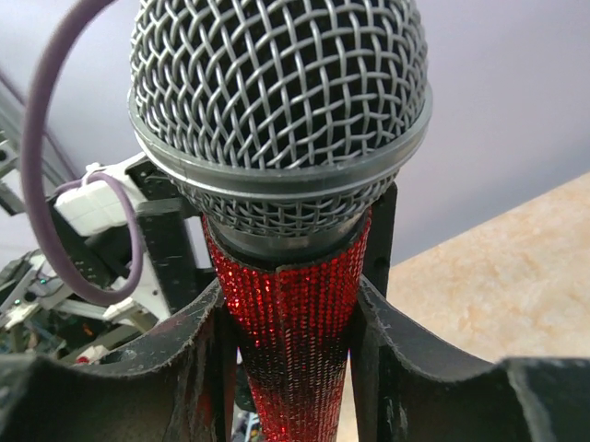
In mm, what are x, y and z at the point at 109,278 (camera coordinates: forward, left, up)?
(487, 224, -70)

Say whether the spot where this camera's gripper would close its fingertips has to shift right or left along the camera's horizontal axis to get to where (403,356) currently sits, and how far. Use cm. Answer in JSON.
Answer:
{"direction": "right", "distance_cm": 1.9}

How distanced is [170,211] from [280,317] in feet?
0.345

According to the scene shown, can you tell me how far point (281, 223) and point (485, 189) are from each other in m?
0.772

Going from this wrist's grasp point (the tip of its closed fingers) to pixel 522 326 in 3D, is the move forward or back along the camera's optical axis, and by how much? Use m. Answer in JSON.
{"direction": "forward", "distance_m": 0.359}

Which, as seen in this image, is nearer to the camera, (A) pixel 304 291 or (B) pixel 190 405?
(B) pixel 190 405

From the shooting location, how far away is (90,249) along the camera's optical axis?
18.70 inches

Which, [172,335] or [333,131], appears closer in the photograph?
[333,131]

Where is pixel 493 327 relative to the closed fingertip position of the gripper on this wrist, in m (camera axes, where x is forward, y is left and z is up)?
(0.384, -0.271, -0.124)

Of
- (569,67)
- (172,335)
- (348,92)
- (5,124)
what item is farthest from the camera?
(5,124)

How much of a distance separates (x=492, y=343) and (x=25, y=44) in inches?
33.88

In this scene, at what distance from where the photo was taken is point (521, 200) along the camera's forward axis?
2.474ft

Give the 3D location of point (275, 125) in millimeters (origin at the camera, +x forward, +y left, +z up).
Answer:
(61, 3, 15)

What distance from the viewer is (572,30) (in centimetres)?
61.6

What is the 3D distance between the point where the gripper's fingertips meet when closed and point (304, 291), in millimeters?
59

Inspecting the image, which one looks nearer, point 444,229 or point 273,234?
point 273,234

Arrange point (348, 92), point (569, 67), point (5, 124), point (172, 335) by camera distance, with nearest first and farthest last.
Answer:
point (348, 92)
point (172, 335)
point (569, 67)
point (5, 124)

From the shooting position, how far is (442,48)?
0.643 meters

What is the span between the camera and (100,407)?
0.045 metres

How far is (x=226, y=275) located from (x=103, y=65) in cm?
71.2

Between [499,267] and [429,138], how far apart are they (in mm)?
256

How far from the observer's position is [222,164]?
0.066 metres

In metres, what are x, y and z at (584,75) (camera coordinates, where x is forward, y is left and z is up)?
(0.644, -0.484, 0.244)

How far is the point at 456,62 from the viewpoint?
651 millimetres

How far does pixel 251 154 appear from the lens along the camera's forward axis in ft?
0.209

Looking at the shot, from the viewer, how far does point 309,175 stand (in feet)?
0.211

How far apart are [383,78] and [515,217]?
0.725 m
